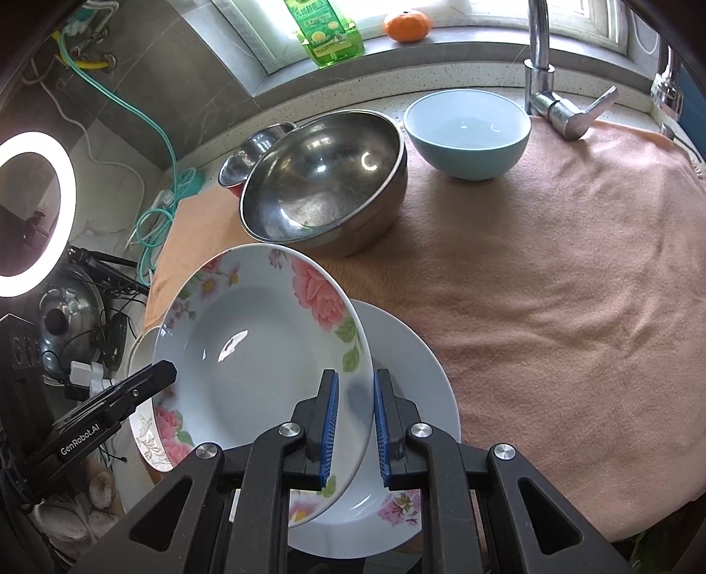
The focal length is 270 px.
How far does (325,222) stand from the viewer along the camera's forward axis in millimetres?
220

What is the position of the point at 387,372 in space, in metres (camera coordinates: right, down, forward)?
(0.014, 0.029, 0.116)

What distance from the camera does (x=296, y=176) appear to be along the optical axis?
23.2cm

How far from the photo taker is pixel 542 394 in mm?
148

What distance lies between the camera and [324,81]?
1.132 ft

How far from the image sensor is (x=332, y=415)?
0.302ft

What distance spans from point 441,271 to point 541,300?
0.266ft

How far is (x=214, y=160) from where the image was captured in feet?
1.639

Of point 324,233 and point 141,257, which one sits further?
point 141,257

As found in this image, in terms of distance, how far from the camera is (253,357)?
17.0 cm

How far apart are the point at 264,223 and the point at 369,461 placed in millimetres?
203

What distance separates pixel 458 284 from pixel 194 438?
0.752ft

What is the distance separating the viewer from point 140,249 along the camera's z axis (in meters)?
0.483

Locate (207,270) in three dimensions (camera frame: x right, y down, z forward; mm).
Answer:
(-104, -26, 171)

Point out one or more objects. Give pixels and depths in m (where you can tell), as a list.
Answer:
- light blue bowl (467, 127): 0.198 m
- ring light (31, 207)
- faucet (542, 57)
- flower-patterned deep plate (256, 348): 0.170 m

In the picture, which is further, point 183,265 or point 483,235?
point 183,265

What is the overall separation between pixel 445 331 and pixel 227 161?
324mm
